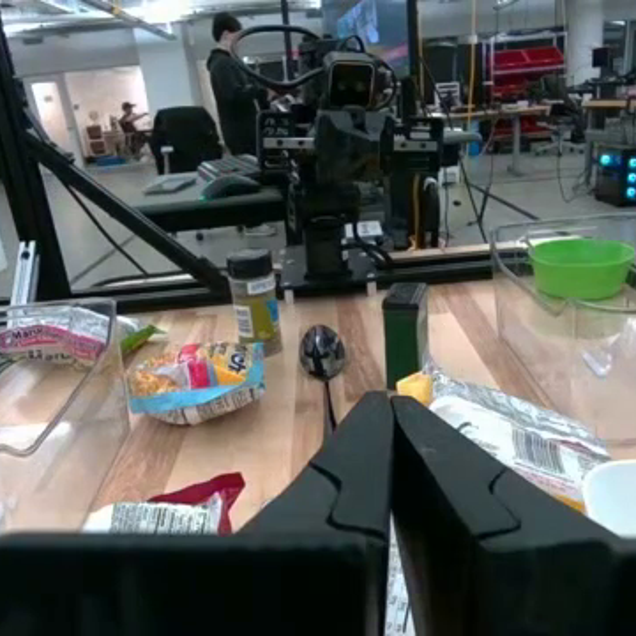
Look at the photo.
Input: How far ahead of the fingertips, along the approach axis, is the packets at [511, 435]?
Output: 181 millimeters
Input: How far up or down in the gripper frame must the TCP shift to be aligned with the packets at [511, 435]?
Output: 115 millimeters down
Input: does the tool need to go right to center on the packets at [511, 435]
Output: yes
